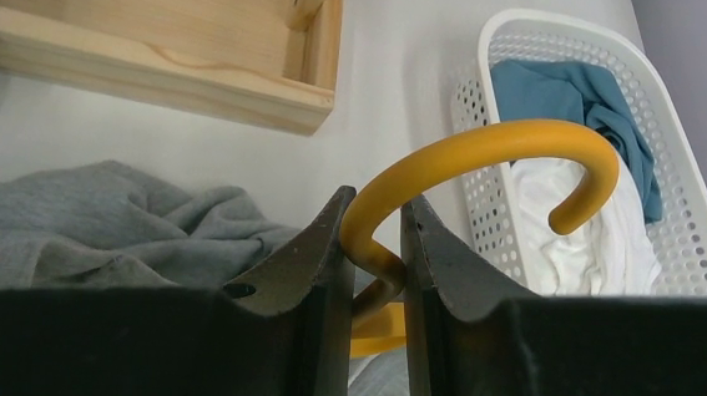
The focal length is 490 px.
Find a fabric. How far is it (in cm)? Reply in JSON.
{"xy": [606, 257], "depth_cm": 40.6}
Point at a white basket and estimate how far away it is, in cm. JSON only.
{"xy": [688, 243], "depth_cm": 45.8}
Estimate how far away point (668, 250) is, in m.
0.471
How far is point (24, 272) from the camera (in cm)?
21.9
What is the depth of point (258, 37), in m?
0.400
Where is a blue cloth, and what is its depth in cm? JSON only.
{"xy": [572, 91], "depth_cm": 49.2}
